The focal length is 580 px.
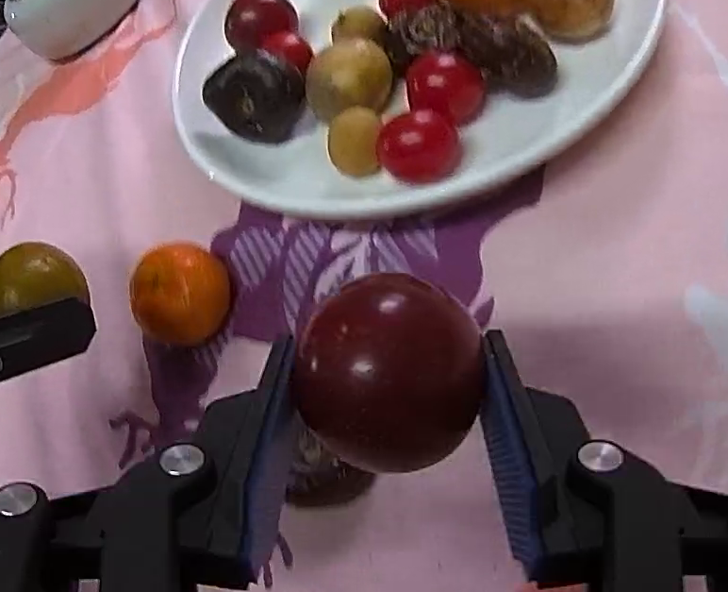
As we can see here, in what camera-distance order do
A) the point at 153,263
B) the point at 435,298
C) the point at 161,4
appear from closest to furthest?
the point at 435,298 < the point at 153,263 < the point at 161,4

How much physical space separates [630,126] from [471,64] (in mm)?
72

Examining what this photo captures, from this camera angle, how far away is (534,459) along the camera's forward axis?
3.11 inches

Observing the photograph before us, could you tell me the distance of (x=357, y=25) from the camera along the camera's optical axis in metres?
0.250

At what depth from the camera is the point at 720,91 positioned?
20.2cm

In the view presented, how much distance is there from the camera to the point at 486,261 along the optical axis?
0.217m

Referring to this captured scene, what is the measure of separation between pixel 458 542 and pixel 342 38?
8.35 inches

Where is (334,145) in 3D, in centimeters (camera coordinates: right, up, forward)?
(-1.3, 6.2, 23.5)

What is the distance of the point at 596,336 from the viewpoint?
0.192 meters

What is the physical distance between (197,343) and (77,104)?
0.788ft

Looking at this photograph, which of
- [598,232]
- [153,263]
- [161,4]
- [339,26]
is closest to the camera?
[598,232]

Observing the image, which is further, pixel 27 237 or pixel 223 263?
pixel 27 237

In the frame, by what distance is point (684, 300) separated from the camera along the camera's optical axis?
0.600 ft

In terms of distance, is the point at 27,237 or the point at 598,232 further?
the point at 27,237

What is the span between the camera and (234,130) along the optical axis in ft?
0.865

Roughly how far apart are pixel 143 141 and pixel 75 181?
0.186 ft

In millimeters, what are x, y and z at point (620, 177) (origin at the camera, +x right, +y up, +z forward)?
(101, 45, 209)

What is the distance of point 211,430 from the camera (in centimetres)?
9.0

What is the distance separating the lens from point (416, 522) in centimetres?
19.2

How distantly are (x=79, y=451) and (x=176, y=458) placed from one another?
213mm

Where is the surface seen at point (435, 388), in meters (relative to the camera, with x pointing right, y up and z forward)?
(0.012, -0.017, 0.102)
